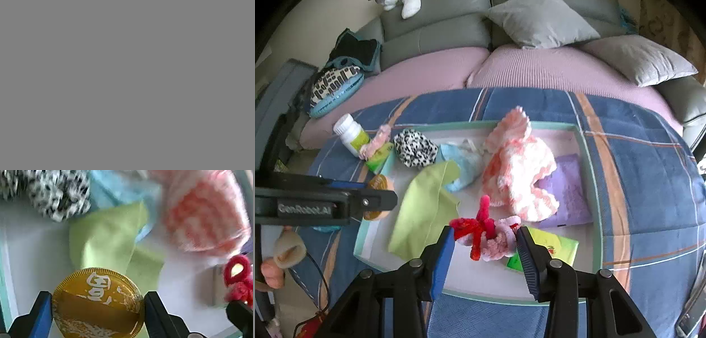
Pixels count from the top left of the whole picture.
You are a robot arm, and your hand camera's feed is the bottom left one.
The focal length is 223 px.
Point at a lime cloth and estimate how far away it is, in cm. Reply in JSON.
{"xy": [108, 237], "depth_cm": 17.3}
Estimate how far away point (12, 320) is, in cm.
15.9
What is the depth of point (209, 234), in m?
0.186
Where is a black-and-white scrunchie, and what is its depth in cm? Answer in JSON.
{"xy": [43, 185], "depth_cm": 15.8}
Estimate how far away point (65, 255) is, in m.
0.194
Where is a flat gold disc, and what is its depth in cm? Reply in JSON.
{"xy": [97, 311], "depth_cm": 11.0}
